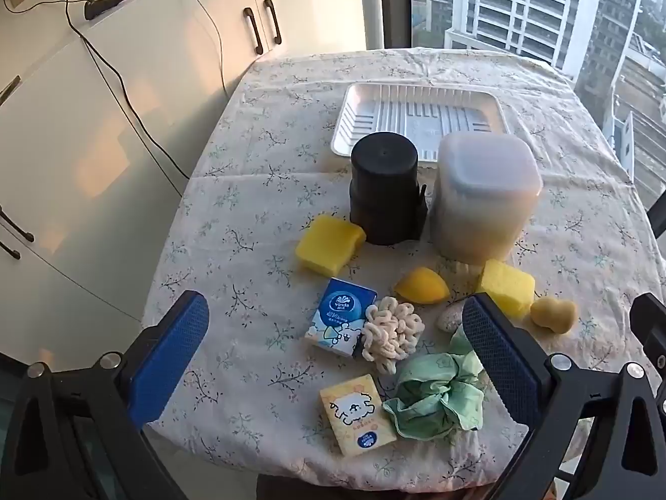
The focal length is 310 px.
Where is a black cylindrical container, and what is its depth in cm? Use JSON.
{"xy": [384, 188], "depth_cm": 30.5}
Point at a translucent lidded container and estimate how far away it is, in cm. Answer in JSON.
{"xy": [485, 198], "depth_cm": 26.5}
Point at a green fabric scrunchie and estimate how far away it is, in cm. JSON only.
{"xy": [432, 399], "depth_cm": 23.1}
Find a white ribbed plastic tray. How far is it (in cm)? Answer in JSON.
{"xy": [419, 120], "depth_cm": 50.4}
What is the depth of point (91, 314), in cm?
64.0
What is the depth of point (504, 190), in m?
0.257
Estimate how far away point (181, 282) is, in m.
0.377
